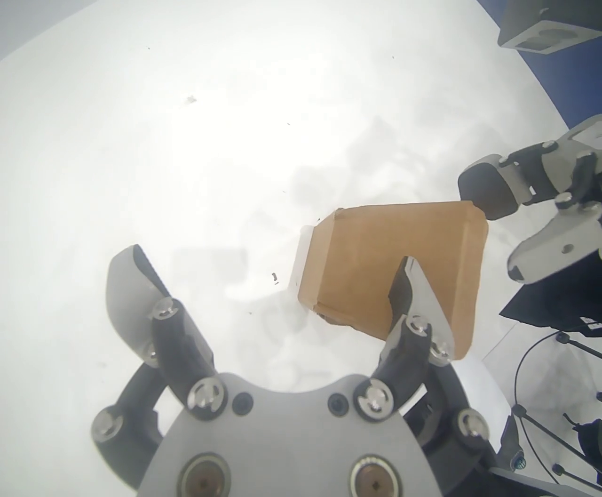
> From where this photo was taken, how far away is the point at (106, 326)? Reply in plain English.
The point at (106, 326) sits about 20.8 cm away.
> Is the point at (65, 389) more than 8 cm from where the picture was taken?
yes
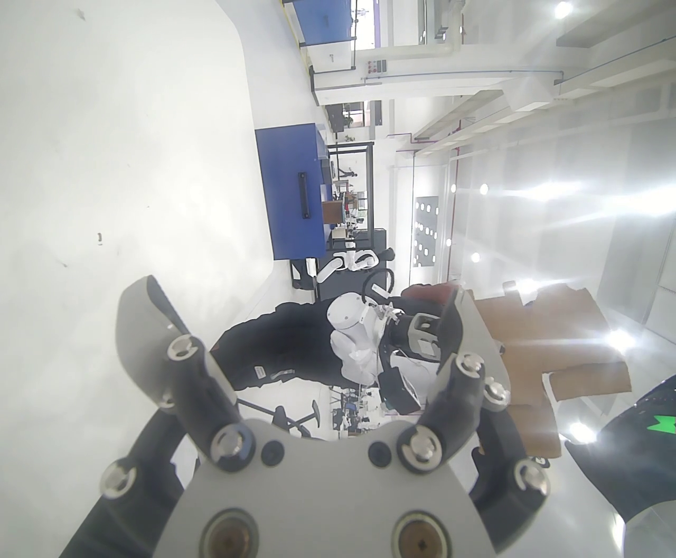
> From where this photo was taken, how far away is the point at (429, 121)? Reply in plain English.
The point at (429, 121) sits about 696.7 cm away.
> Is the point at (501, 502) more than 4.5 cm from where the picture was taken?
yes
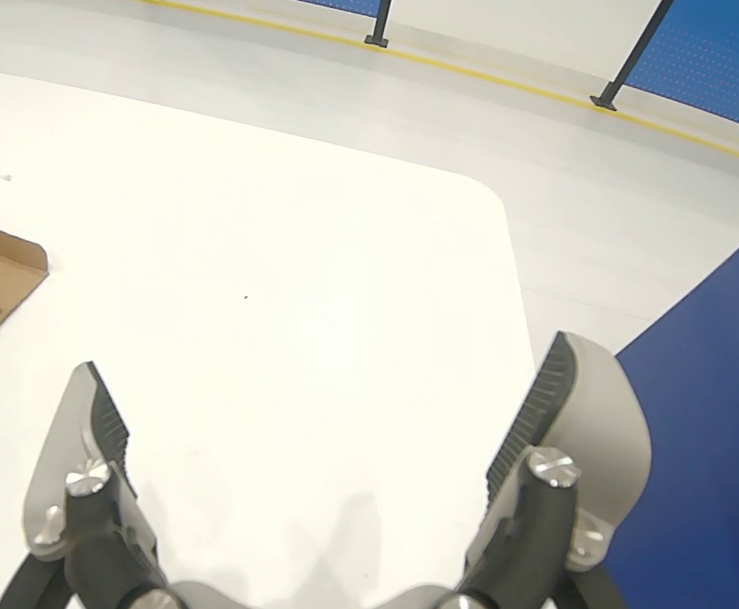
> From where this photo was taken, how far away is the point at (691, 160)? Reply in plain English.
The point at (691, 160) sits about 274.6 cm away.
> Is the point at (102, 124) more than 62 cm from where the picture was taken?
no
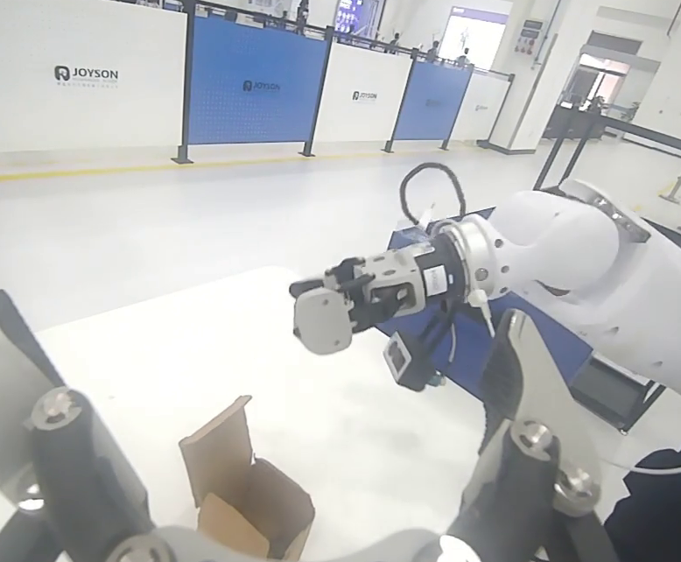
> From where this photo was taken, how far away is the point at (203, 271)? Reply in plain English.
The point at (203, 271) sits about 217.0 cm away.
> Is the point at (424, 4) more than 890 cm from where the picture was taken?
no
